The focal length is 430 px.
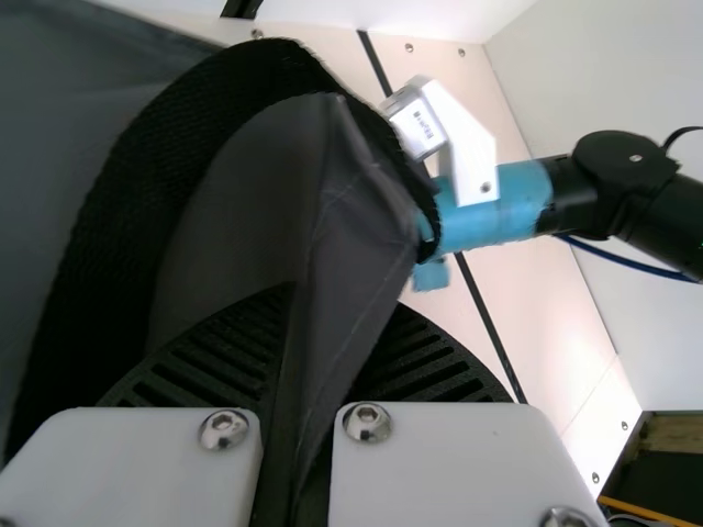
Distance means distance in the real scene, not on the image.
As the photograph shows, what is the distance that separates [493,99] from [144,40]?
546mm

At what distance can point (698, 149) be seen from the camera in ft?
1.875

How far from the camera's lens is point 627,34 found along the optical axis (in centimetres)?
59.3

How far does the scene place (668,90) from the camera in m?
0.577

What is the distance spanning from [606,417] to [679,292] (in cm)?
22.1

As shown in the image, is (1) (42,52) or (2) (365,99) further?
(2) (365,99)

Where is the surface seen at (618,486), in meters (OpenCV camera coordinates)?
(1.156, 0.996, 1.834)

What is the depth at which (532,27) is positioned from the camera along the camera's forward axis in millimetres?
681

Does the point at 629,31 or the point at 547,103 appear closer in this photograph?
the point at 629,31

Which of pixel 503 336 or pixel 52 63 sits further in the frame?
pixel 503 336

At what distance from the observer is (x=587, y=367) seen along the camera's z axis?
0.665 metres

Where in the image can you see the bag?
(331,220)

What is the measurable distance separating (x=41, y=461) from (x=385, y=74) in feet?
1.862

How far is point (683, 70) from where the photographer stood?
0.560m

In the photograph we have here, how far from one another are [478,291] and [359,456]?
0.515 m

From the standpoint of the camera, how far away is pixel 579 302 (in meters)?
0.703

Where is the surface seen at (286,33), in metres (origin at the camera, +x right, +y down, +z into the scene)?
(-0.072, -0.247, 0.470)

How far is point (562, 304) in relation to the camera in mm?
669
